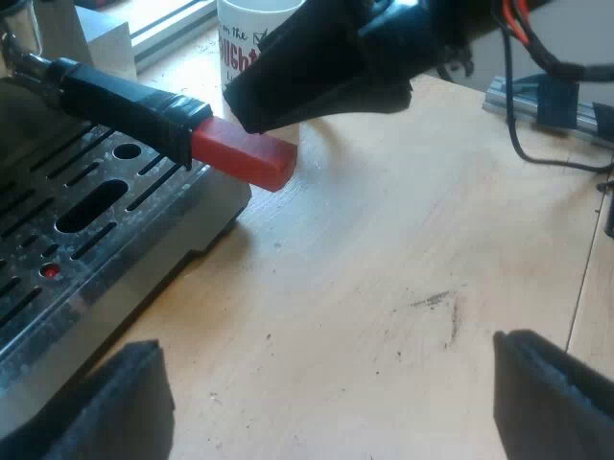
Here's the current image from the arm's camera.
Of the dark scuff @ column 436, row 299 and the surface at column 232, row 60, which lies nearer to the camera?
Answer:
The dark scuff @ column 436, row 299.
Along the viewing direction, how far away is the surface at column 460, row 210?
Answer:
48.7 centimetres.
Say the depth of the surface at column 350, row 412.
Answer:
34.6 centimetres.
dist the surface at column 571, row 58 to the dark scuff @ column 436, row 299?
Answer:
32.3 centimetres.
